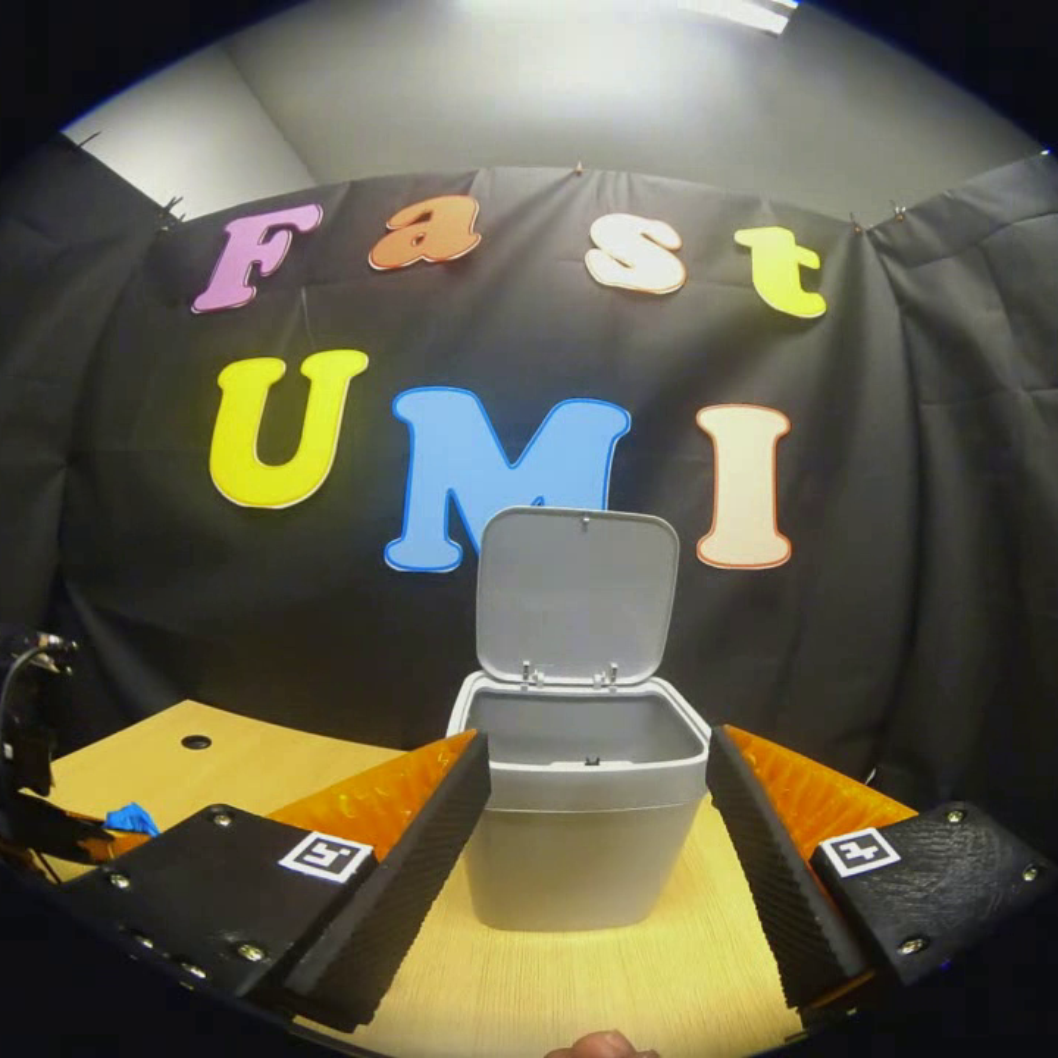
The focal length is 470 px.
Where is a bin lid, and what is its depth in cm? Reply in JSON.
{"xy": [576, 575], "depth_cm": 44.7}
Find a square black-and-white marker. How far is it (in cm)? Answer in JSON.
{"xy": [341, 854], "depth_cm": 5.9}
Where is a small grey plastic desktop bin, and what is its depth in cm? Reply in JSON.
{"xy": [595, 729], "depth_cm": 47.0}
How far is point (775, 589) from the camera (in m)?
0.72
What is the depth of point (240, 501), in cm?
60.1
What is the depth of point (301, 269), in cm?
59.9
